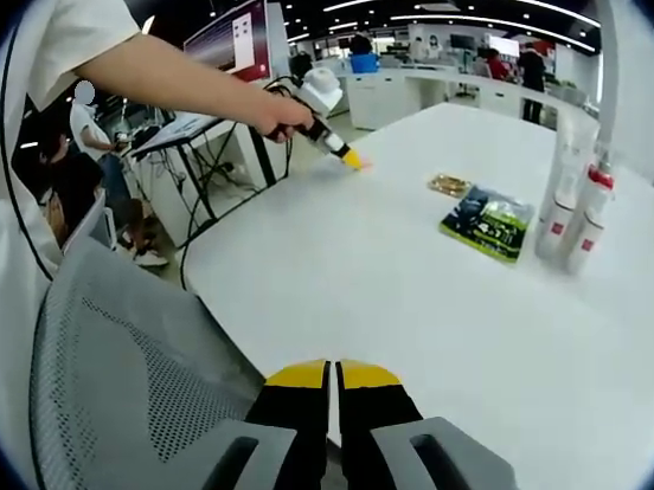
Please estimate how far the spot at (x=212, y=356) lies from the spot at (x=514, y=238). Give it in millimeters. Looks like 387 mm.
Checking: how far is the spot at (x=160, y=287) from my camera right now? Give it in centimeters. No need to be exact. It's roughly 25 cm from the lens.
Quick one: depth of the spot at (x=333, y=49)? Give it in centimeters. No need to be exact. Its depth is about 393 cm.
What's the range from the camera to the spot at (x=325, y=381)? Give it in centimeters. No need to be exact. About 9 cm from the camera.
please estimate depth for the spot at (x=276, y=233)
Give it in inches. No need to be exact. I'd estimate 14 in.
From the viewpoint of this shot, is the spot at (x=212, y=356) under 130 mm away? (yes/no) No
